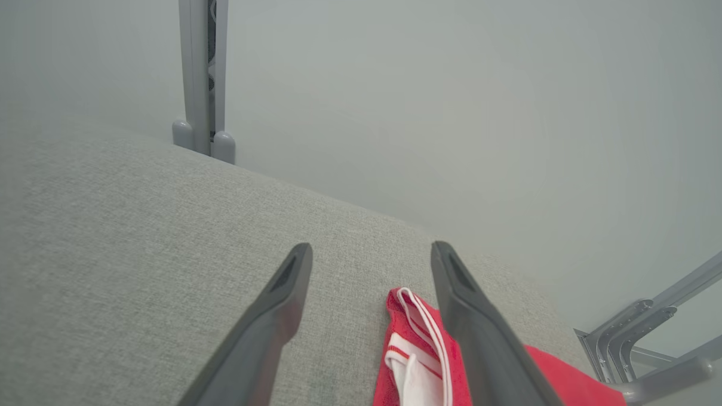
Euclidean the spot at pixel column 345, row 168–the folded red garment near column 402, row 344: 437 mm.
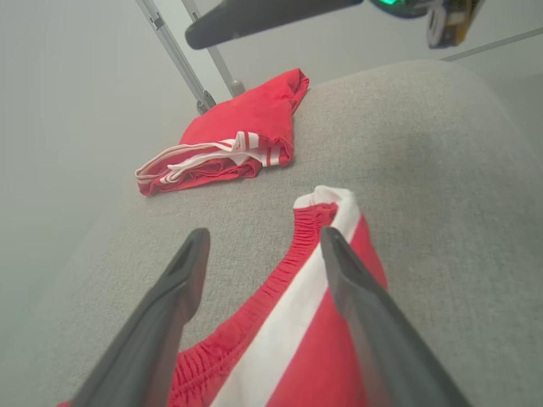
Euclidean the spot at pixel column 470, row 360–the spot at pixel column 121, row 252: 327 mm.
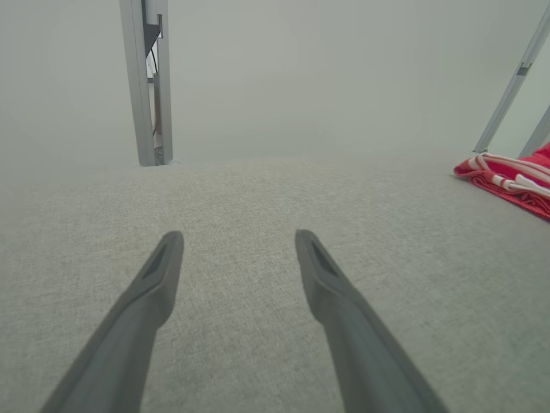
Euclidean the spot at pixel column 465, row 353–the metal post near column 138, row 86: 559 mm.
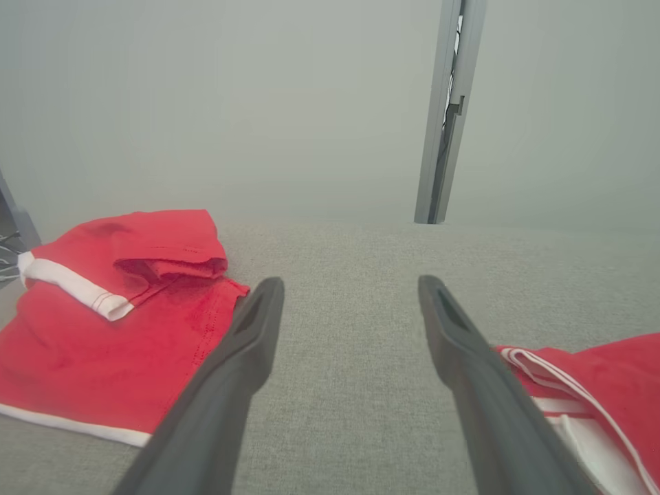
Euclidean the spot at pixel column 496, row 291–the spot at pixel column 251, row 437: 236 mm.
